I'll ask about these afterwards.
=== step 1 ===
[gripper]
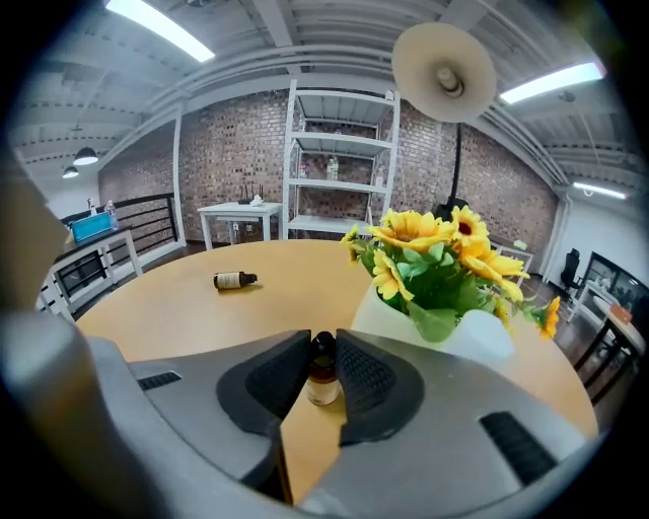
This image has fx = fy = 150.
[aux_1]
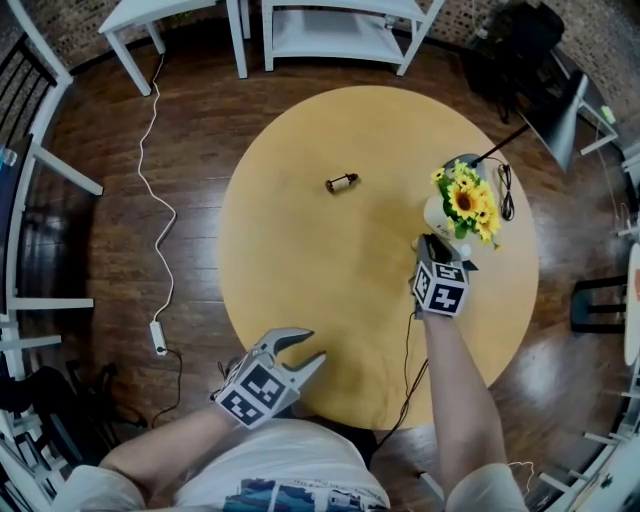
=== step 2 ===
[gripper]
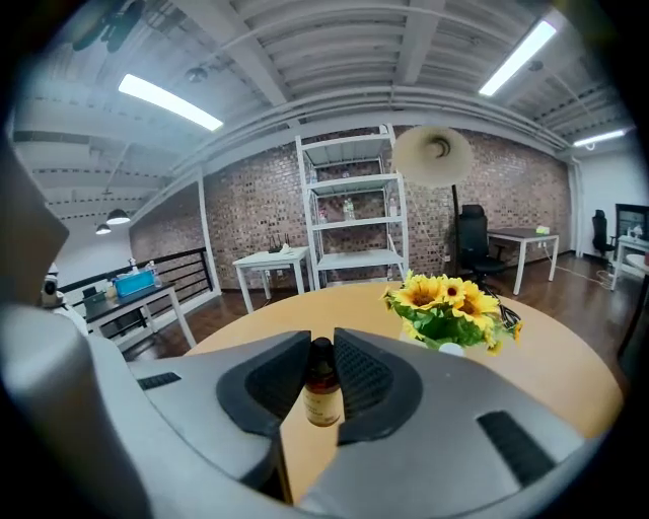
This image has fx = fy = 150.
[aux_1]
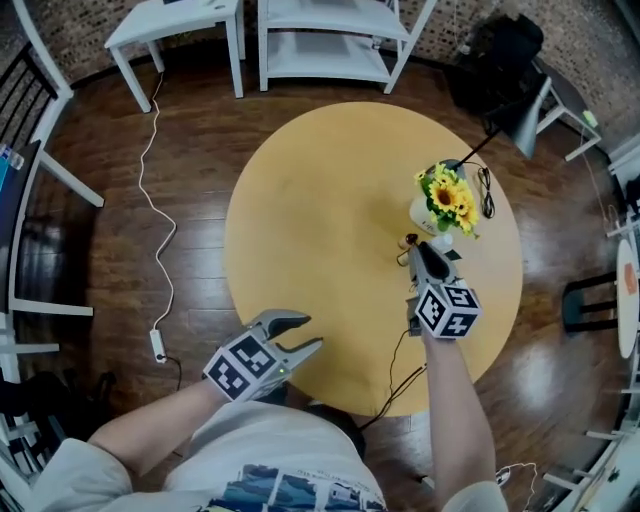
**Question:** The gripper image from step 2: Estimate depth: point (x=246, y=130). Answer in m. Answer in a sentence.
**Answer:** From where the picture was taken, point (x=246, y=130) is about 1.74 m away.

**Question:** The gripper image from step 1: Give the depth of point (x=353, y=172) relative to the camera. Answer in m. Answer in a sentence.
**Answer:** The z-distance from the camera to point (x=353, y=172) is 1.81 m.

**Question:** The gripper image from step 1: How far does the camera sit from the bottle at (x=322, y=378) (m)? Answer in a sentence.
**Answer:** From where the picture was taken, the bottle at (x=322, y=378) is about 0.10 m away.

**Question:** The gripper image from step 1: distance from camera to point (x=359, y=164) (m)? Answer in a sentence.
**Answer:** Point (x=359, y=164) lies at roughly 1.77 m from the camera.

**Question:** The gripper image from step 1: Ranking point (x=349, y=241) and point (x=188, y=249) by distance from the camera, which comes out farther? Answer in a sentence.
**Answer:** Of point (x=349, y=241) and point (x=188, y=249), the one sitting further away is point (x=188, y=249).

